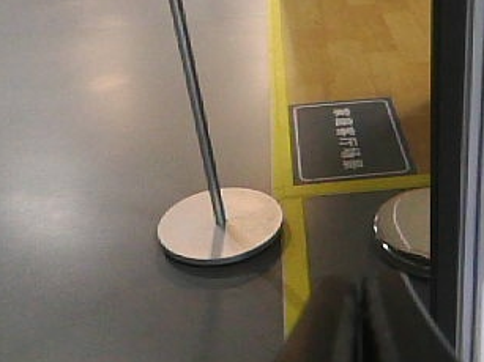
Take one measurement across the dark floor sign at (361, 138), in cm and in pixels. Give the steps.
True span: about 29.0 cm
Edges: (294, 144), (402, 135)
Span in pixels = sqrt((402 - 294)^2 + (144 - 135)^2) = 108 px
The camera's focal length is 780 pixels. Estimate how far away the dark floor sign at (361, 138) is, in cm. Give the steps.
Depth = focal length * true span / span in pixels = 780 * 29.0 / 108 = 209.4 cm
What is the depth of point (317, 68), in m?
2.51
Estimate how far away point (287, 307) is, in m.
1.49
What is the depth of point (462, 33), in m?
0.83
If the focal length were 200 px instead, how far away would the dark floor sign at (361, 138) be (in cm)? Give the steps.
Depth = focal length * true span / span in pixels = 200 * 29.0 / 108 = 53.7 cm
